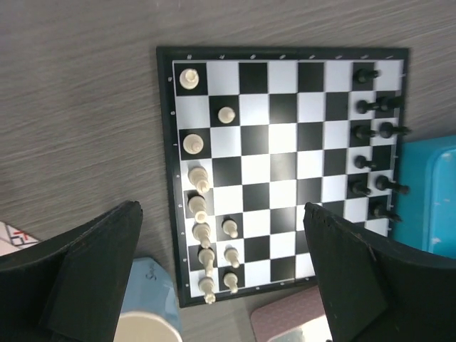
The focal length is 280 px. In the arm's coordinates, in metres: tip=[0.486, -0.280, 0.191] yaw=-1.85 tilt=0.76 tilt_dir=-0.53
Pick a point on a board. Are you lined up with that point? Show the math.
Board: pixel (287, 149)
Spot straight below the gripper: (192, 170)
Error right in the picture ~ 0.104 m
Error up in the picture ~ 0.019 m
Picture right, in the arm's axes = (cos(yaw), sin(yaw)) = (cos(-1.85), sin(-1.85)) = (-0.276, -0.961)
Picture up, in the arm's axes = (-sin(yaw), cos(yaw)) = (0.961, -0.276)
Move = error right * picture right + error up * picture up = 0.104 * (-0.276, -0.961) + 0.019 * (0.961, -0.276) = (-0.010, -0.105) m
Target = tip + move = (0.486, -0.280) + (-0.010, -0.105) = (0.476, -0.385) m
Distance to move = sqrt((-0.010)**2 + (-0.105)**2) = 0.105 m
Lined up (within 0.02 m)? 0.105 >= 0.02, so no
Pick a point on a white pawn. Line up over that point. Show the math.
White pawn: pixel (206, 285)
Spot straight below the gripper: (192, 170)
Error right in the picture ~ 0.012 m
Error up in the picture ~ -0.130 m
Picture right, in the arm's axes = (cos(yaw), sin(yaw)) = (cos(-1.85), sin(-1.85)) = (-0.276, -0.961)
Picture up, in the arm's axes = (-sin(yaw), cos(yaw)) = (0.961, -0.276)
Move = error right * picture right + error up * picture up = 0.012 * (-0.276, -0.961) + (-0.130) * (0.961, -0.276) = (-0.128, 0.024) m
Target = tip + move = (0.486, -0.280) + (-0.128, 0.024) = (0.358, -0.256) m
Distance to move = sqrt((-0.128)**2 + 0.024**2) = 0.130 m
Lined up before the move (within 0.02 m)? 0.130 >= 0.02, so no
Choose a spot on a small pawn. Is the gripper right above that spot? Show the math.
Small pawn: pixel (230, 279)
Spot straight below the gripper: (192, 170)
Error right in the picture ~ 0.040 m
Error up in the picture ~ -0.128 m
Picture right, in the arm's axes = (cos(yaw), sin(yaw)) = (cos(-1.85), sin(-1.85)) = (-0.276, -0.961)
Picture up, in the arm's axes = (-sin(yaw), cos(yaw)) = (0.961, -0.276)
Move = error right * picture right + error up * picture up = 0.040 * (-0.276, -0.961) + (-0.128) * (0.961, -0.276) = (-0.134, -0.003) m
Target = tip + move = (0.486, -0.280) + (-0.134, -0.003) = (0.352, -0.283) m
Distance to move = sqrt((-0.134)**2 + (-0.003)**2) = 0.134 m
Lined up (within 0.02 m)? 0.134 >= 0.02, so no
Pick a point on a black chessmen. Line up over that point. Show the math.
Black chessmen: pixel (383, 183)
Spot straight below the gripper: (192, 170)
Error right in the picture ~ 0.228 m
Error up in the picture ~ -0.023 m
Picture right, in the arm's axes = (cos(yaw), sin(yaw)) = (cos(-1.85), sin(-1.85)) = (-0.276, -0.961)
Picture up, in the arm's axes = (-sin(yaw), cos(yaw)) = (0.961, -0.276)
Move = error right * picture right + error up * picture up = 0.228 * (-0.276, -0.961) + (-0.023) * (0.961, -0.276) = (-0.085, -0.213) m
Target = tip + move = (0.486, -0.280) + (-0.085, -0.213) = (0.401, -0.493) m
Distance to move = sqrt((-0.085)**2 + (-0.213)**2) = 0.229 m
Lined up before the move (within 0.02 m)? 0.229 >= 0.02, so no
